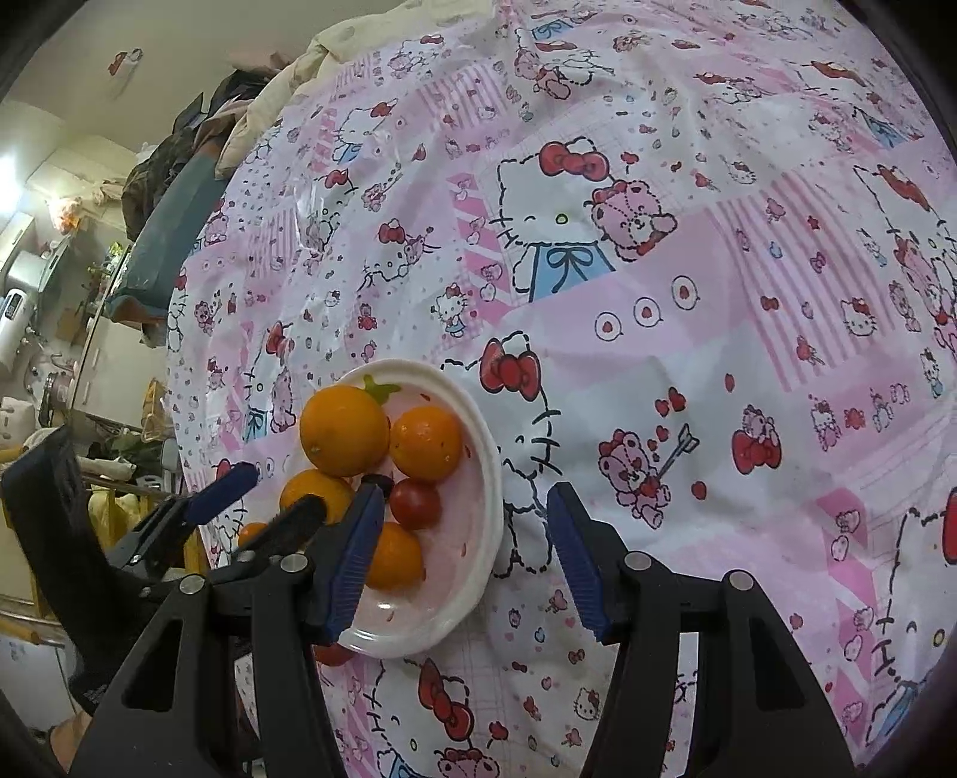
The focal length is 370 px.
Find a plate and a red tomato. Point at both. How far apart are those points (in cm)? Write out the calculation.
Plate: pixel (393, 625), depth ≈ 19.9 cm
Red tomato: pixel (413, 501), depth ≈ 20.6 cm
Difference in the image plane ≈ 8.5 cm
Depth difference = 20.6 - 19.9 = 0.7 cm
Total distance = √(difference in the image plane² + depth difference²) = √(8.5² + 0.7²) = 8.5 cm
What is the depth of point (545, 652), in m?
0.155
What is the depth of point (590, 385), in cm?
17.4
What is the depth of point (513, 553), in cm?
18.1
